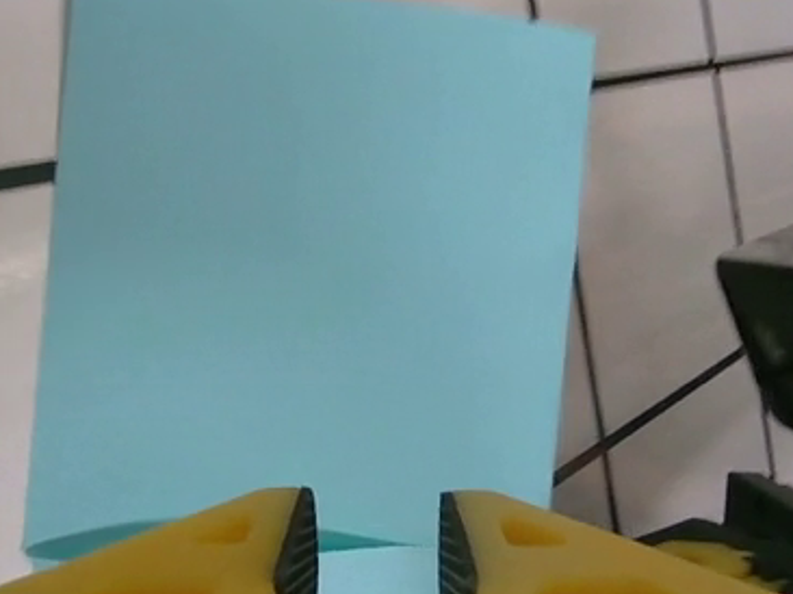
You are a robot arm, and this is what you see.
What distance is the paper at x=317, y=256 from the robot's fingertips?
66 mm

